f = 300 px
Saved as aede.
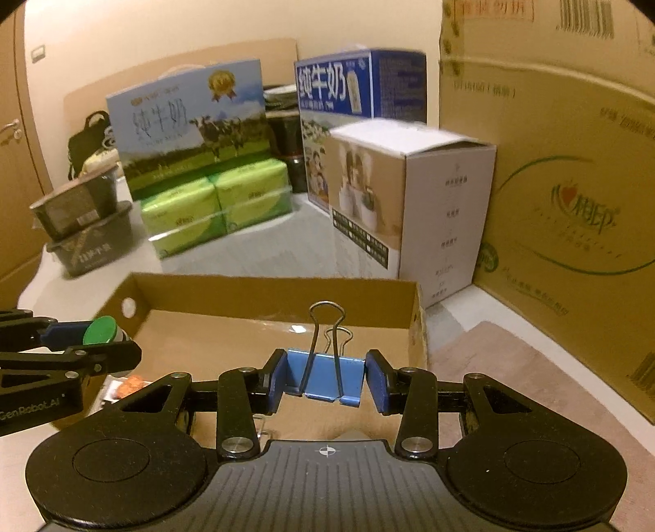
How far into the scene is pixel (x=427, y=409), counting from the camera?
~2.8 in

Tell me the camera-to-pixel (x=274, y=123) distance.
~20.2 in

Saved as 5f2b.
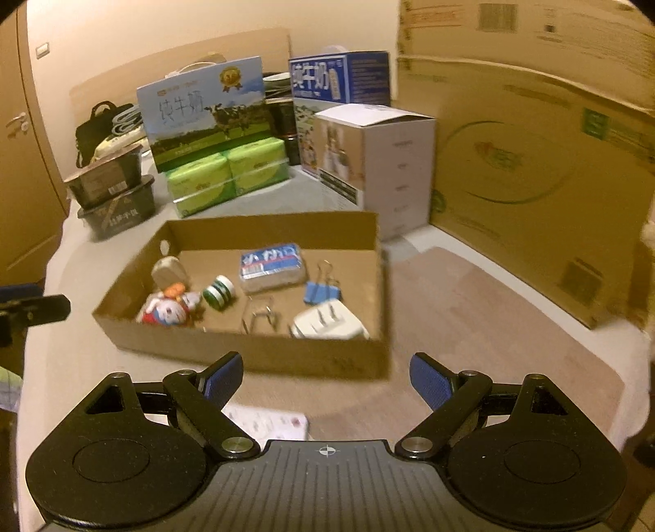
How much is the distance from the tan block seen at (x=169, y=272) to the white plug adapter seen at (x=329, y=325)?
~9.0 in

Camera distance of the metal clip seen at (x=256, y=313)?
~14.1 in

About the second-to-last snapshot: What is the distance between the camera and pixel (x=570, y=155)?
~7.3 in

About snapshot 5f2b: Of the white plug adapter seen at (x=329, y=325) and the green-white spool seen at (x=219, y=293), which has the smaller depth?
The white plug adapter

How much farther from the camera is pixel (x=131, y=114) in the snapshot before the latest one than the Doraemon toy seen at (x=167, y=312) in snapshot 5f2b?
2.0 in

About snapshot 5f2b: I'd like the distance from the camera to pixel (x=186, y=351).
~11.4 in

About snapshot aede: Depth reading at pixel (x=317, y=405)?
~9.7 in

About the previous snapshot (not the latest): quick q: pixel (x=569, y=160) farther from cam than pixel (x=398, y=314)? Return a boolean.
False

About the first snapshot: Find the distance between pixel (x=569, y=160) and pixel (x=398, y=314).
~8.9 in

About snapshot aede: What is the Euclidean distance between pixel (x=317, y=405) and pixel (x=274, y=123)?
~19.3 in

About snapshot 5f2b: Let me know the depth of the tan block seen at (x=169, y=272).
~14.4 in

